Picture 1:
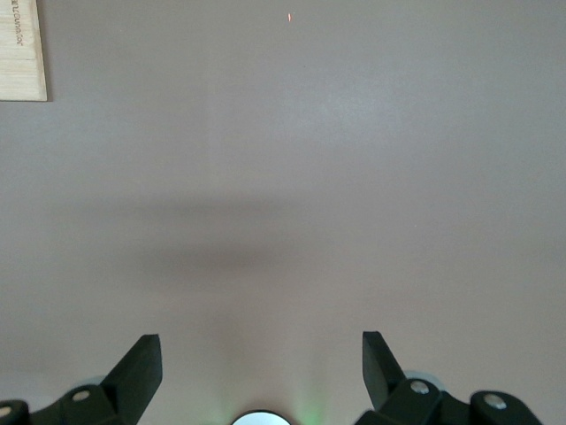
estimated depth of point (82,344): 67.7 cm
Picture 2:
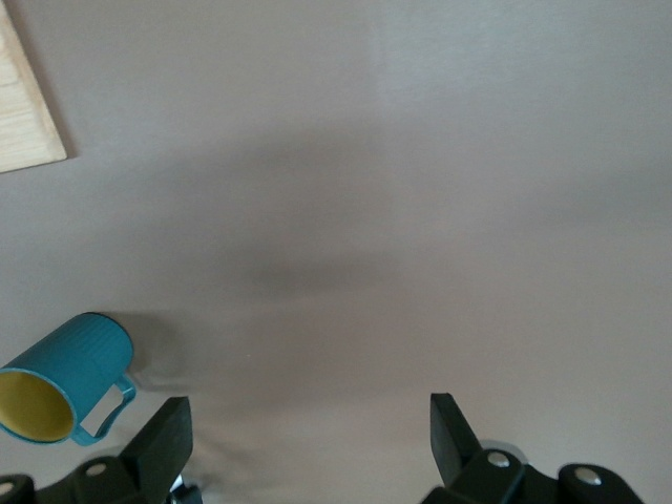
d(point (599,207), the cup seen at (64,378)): 47.3 cm
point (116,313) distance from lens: 41.7 cm
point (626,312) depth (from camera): 37.1 cm
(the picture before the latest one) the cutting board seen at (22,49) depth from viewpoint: 57.2 cm
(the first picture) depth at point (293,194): 61.3 cm
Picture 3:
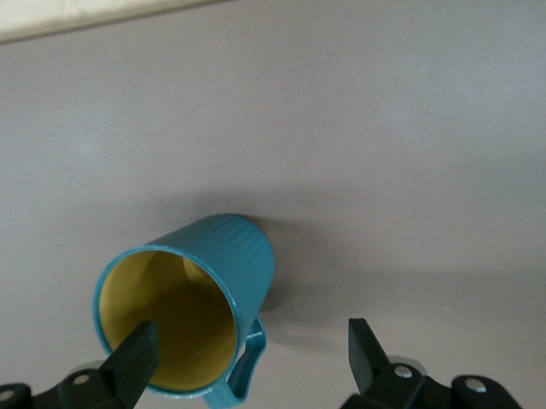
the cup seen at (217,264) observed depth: 15.9 cm
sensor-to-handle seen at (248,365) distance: 21.1 cm
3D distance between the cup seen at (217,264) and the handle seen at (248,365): 9.2 cm
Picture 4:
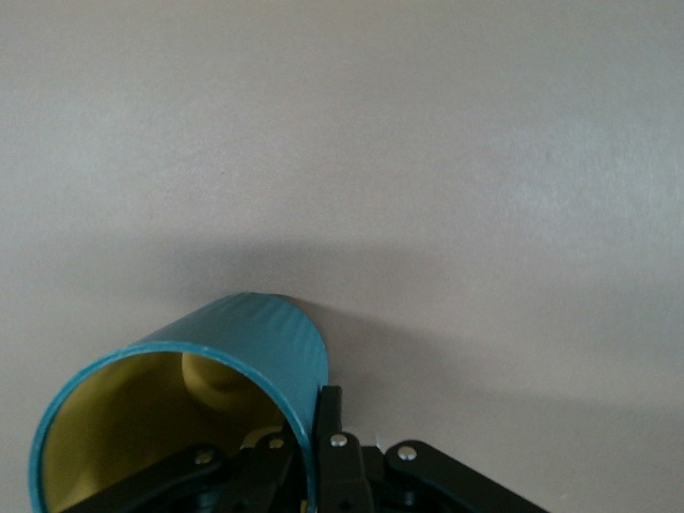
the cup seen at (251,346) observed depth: 13.4 cm
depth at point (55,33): 20.8 cm
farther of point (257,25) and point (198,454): point (257,25)
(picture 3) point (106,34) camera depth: 23.9 cm
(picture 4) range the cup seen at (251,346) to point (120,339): 12.0 cm
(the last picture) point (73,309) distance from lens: 21.9 cm
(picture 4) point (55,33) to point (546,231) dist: 26.0 cm
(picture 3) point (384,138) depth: 22.1 cm
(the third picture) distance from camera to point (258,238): 22.7 cm
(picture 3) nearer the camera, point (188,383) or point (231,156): point (188,383)
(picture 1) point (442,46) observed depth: 56.2 cm
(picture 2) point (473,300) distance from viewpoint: 38.0 cm
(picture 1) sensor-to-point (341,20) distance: 55.8 cm
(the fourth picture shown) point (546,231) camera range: 18.4 cm
